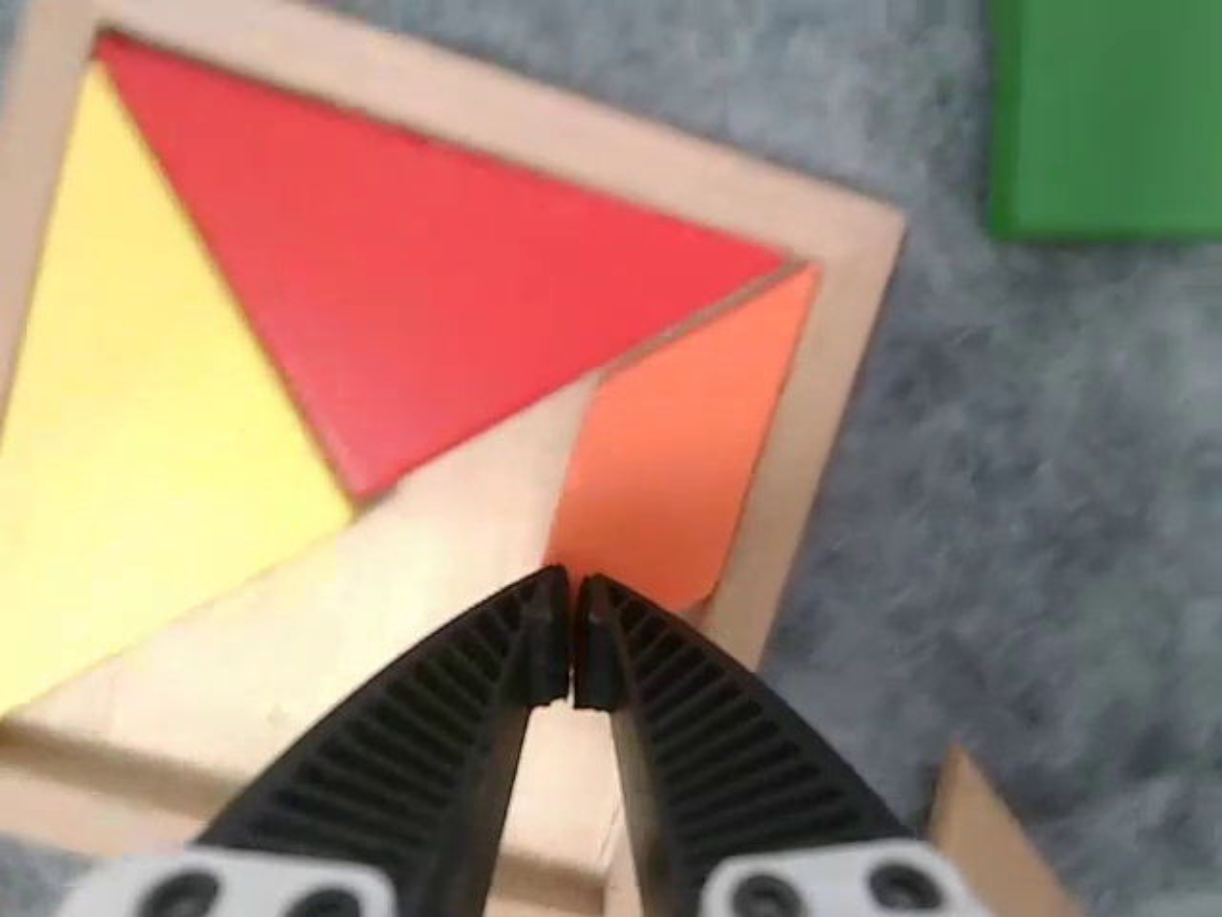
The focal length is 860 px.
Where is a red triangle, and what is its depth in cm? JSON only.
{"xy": [426, 285], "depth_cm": 12.0}
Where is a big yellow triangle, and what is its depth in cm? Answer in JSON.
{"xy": [163, 472], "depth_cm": 12.1}
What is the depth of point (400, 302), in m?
0.120
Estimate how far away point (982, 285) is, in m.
0.130
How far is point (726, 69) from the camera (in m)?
0.125
